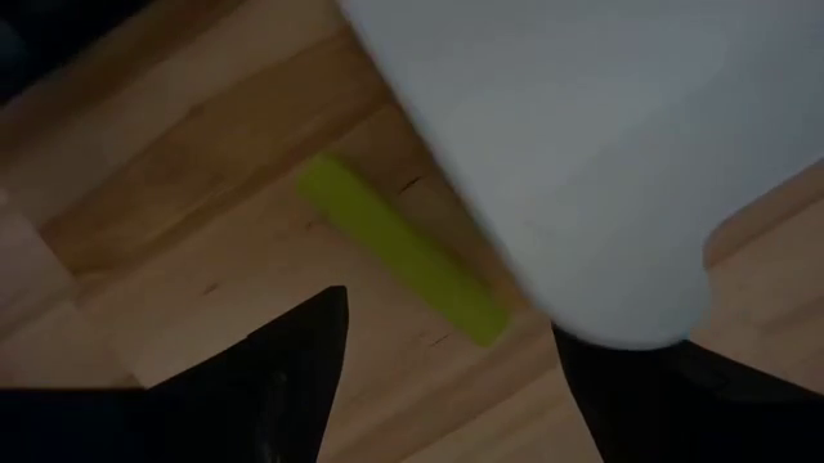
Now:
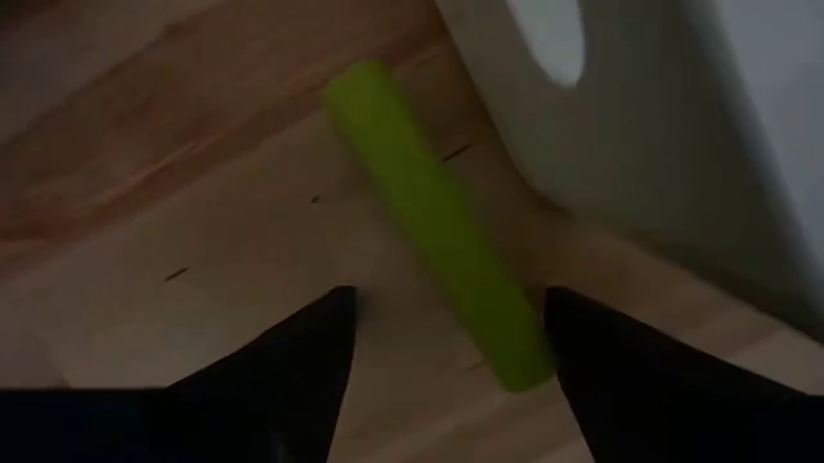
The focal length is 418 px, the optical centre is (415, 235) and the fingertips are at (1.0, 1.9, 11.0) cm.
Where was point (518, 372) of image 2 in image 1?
[484, 332]
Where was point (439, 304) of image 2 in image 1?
[409, 295]
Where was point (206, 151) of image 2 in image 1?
[224, 197]
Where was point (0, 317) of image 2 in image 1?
[83, 327]
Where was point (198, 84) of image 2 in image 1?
[213, 150]
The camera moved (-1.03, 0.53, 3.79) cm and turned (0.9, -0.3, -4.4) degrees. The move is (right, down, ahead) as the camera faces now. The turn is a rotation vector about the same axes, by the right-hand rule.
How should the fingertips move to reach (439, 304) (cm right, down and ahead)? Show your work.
Same point in image 1: (409, 295)
Lens distortion: small
With the camera's turn undone = (409, 295) rotated by (-0.9, 0.3, 4.4) degrees = (406, 301)
Parallax in x = 406 - 439 = -33 px
Pixels from centre = 406 - 415 = -9 px
Depth = (focal length * move right - pixels from centre * move ahead) / parallax = (418 * (-1.03) - (-9) * 3.79) / (-33) = (-430.54 - (-34.11)) / (-33) = -396.43 / (-33) = 12.0 cm
Right of the camera = (x - centre x) * depth / focal length = (439 - 415) * 12.0 / 418 = 0.7 cm
Down from the camera = (y - centre y) * depth / focal length = (304 - 235) * 12.0 / 418 = 2.0 cm
Offset = (right, down, depth) - fingertips = (0.7, 2.0, 12.0) - (1.0, 1.9, 11.0) = (-0.3, 0.1, 1.0) cm
Between the fingers? maybe
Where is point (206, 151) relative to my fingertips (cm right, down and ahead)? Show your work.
Same point in image 1: (224, 197)
Lens distortion: small
With the camera's turn undone = (224, 197) rotated by (-0.9, 0.3, 4.4) degrees = (230, 189)
Parallax in y = 189 - 151 = 38 px
Pixels from centre = 189 - 235 = -46 px
Depth = (focal length * move down - pixels from centre * move ahead) / parallax = (418 * 0.53 - (-46) * 3.79) / 38 = (221.54 - (-174.34)) / 38 = 395.88 / 38 = 10.4 cm
Right of the camera = (x - centre x) * depth / focal length = (206 - 415) * 10.4 / 418 = -5.2 cm
Down from the camera = (y - centre y) * depth / focal length = (151 - 235) * 10.4 / 418 = -2.1 cm
Offset = (right, down, depth) - fingertips = (-5.2, -2.1, 10.4) - (1.0, 1.9, 11.0) = (-6.2, -4.0, -0.6) cm
Between the fingers? no
